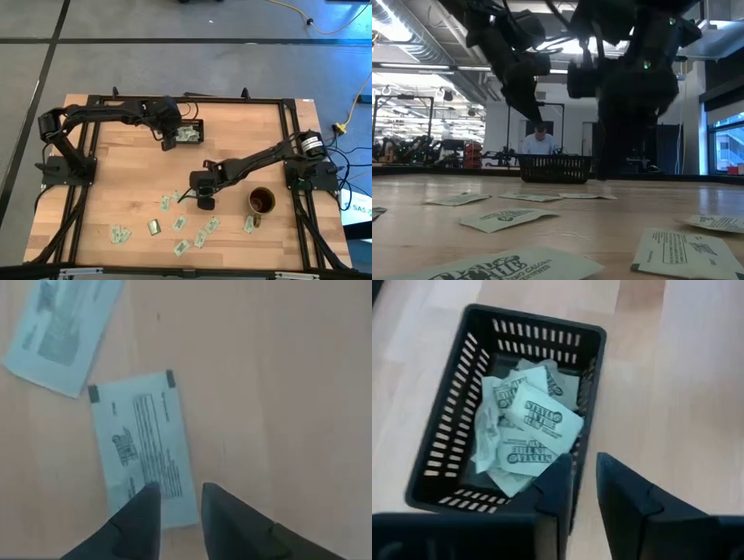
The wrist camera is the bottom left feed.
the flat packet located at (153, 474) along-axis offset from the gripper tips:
0.018 metres.
